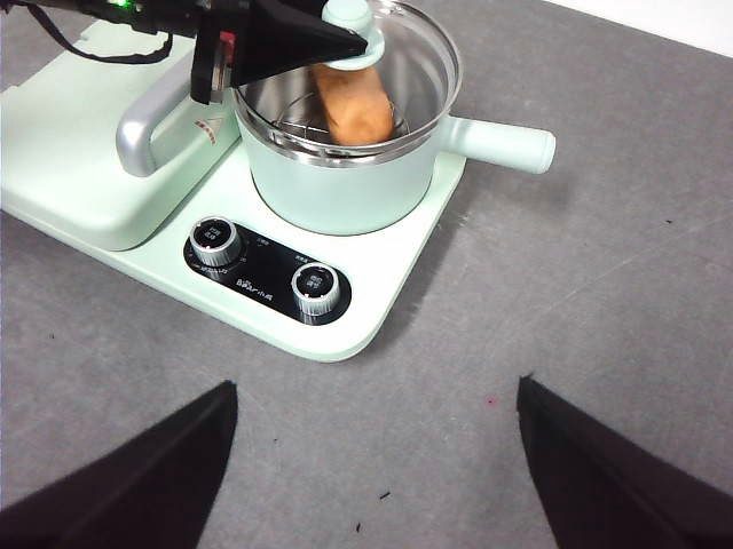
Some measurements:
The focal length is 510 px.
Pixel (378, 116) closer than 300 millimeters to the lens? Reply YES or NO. NO.
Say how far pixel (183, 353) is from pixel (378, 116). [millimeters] Close to 236 millimeters.
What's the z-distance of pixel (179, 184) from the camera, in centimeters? I'd say 39.7 centimeters.
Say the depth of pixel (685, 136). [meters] 0.553 meters from the camera.
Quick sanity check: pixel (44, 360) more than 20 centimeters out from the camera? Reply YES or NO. YES.
